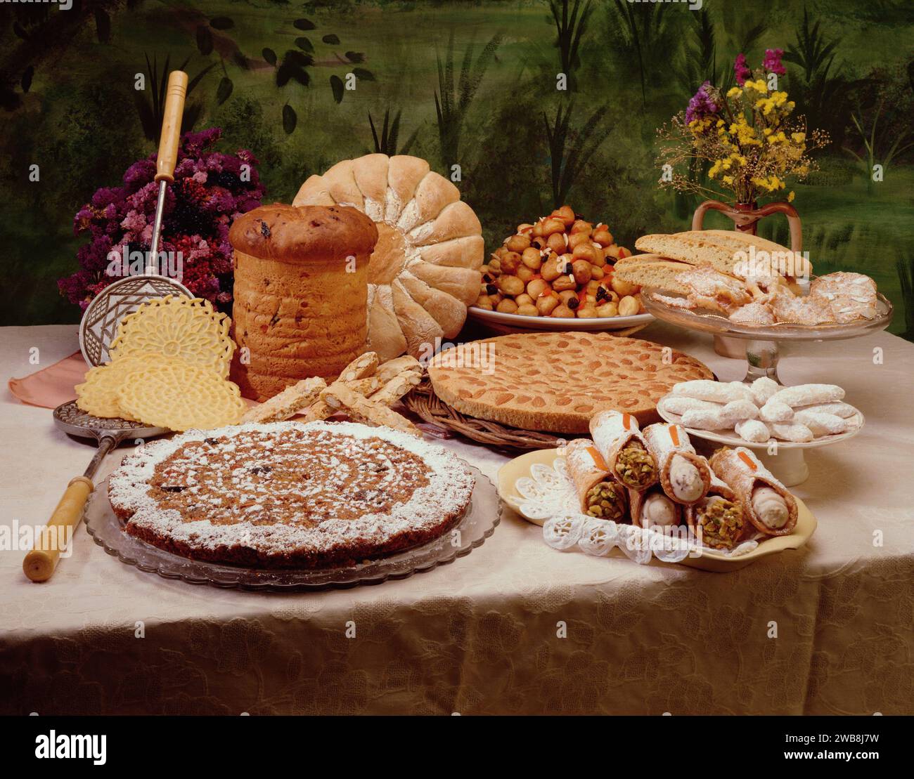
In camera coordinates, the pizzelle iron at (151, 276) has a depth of 5.0 ft.
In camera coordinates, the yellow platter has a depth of 3.7 ft.
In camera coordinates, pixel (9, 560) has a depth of 3.8 ft.
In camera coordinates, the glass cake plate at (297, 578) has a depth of 3.6 ft.
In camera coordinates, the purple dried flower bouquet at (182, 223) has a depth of 5.4 ft.
